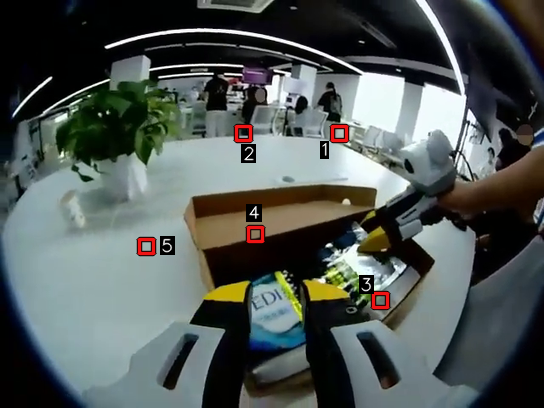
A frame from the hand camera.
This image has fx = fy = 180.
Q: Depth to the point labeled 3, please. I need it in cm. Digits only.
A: 16.6
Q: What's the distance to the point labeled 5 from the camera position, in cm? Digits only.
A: 25.8
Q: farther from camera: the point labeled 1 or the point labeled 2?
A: point labeled 1
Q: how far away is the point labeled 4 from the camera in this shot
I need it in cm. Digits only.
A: 21.5
